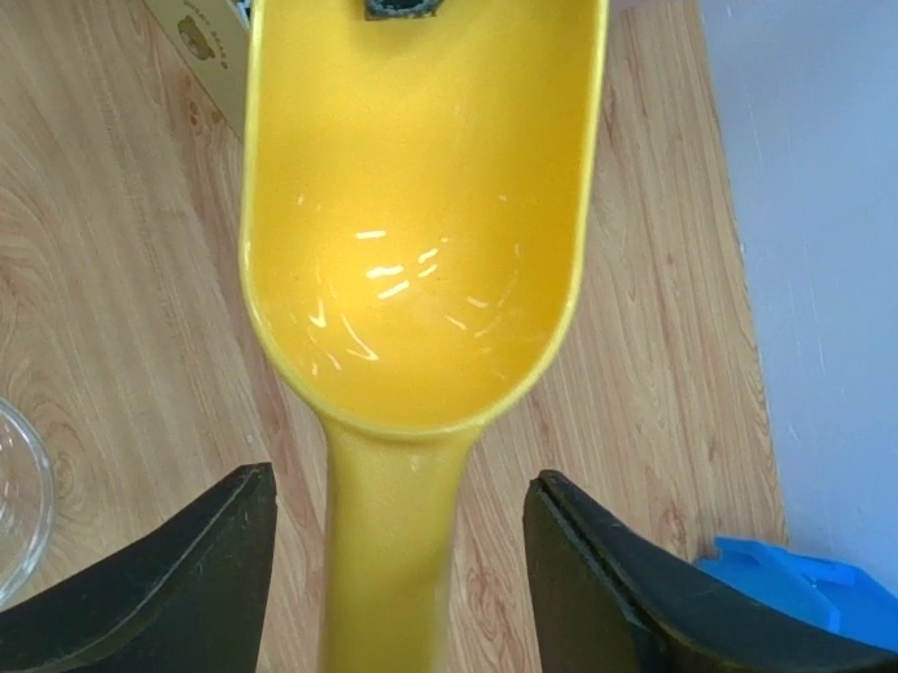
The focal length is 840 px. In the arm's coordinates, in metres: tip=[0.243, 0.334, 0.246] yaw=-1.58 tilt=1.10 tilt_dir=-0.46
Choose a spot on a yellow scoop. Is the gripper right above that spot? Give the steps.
Yellow scoop: pixel (419, 134)
Going straight down, the gripper lands at: (396, 485)
Error right in the picture: about 0.003 m
Error up in the picture: about 0.063 m
Picture right, in the arm's axes = (cos(yaw), sin(yaw)) = (cos(-1.58), sin(-1.58)) = (-0.009, -1.000)
Picture up, in the arm's axes = (-sin(yaw), cos(yaw)) = (1.000, -0.009)
Move = error right * picture right + error up * picture up = 0.003 * (-0.009, -1.000) + 0.063 * (1.000, -0.009) = (0.063, -0.004) m
New position = tip + move = (0.243, 0.334) + (0.063, -0.004) = (0.306, 0.330) m
Length of the move = sqrt(0.063^2 + (-0.004)^2) = 0.063 m
Lined up (within 0.02 m)? 0.063 >= 0.02, so no
